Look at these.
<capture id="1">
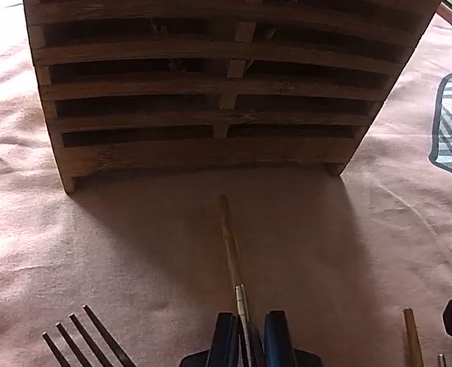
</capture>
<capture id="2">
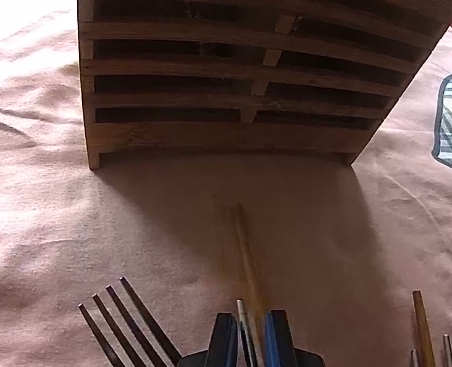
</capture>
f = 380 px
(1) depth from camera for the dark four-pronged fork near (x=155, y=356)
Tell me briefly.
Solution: The depth is 4.6 inches.
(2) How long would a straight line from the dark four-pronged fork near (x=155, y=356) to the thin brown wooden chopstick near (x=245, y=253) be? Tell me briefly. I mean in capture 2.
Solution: Roughly 2.2 inches in a straight line.
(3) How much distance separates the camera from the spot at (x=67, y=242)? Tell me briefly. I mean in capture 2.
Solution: 5.4 inches.
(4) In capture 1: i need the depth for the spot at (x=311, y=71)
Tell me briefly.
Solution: 5.7 inches or so.
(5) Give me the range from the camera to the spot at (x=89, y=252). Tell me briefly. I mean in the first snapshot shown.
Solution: Around 5.6 inches.
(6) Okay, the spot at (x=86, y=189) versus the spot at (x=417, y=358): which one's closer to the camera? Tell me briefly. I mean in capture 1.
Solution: That's the spot at (x=417, y=358).
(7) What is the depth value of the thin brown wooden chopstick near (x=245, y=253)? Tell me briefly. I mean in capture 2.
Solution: Approximately 5.9 inches.
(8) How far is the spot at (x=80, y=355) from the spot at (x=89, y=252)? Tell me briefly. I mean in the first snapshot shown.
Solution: 1.6 inches
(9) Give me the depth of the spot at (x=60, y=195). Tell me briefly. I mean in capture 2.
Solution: Close to 5.9 inches.
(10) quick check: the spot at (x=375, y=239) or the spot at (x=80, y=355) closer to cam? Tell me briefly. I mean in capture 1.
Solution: The spot at (x=80, y=355) is closer to the camera.
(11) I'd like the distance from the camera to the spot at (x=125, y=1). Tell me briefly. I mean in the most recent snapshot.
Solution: I'd say 4.3 inches.
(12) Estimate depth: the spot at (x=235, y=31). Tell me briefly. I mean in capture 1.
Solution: About 4.8 inches.
